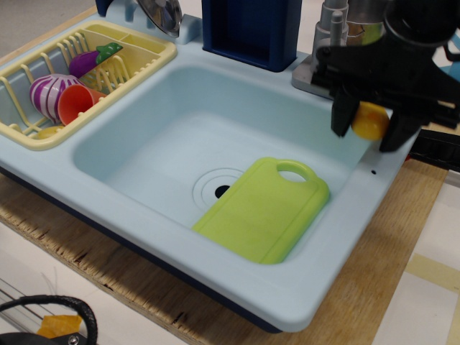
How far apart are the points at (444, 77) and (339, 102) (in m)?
0.07
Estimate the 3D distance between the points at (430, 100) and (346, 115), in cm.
5.5
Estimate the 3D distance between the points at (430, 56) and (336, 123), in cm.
8.9
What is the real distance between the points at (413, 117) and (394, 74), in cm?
3.6
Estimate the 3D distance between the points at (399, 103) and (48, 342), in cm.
27.1
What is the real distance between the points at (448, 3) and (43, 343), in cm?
29.5
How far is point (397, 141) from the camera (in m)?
0.31
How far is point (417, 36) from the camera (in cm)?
23.2
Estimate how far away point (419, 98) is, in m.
0.28
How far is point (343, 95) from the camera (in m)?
0.29
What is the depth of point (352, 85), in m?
0.29
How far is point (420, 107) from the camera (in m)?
0.28
